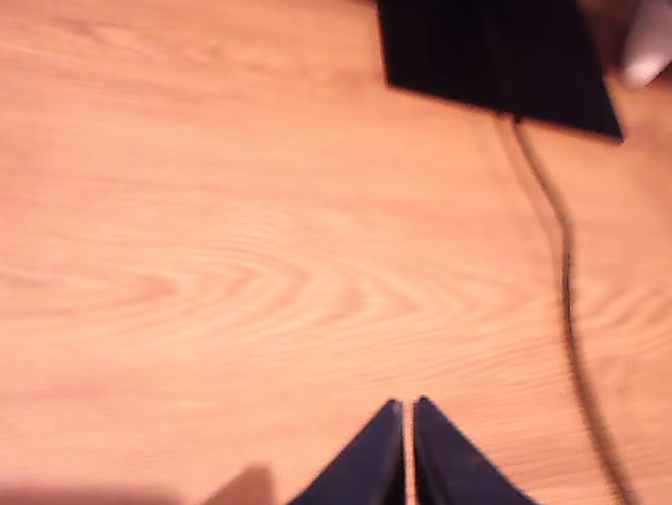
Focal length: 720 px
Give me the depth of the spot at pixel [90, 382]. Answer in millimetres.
289 millimetres.
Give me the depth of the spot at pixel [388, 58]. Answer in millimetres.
481 millimetres.
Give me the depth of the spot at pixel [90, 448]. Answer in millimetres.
274 millimetres.
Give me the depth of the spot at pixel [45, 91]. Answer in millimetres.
372 millimetres.
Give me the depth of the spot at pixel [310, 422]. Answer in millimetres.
308 millimetres.
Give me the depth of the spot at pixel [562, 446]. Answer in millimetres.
340 millimetres.
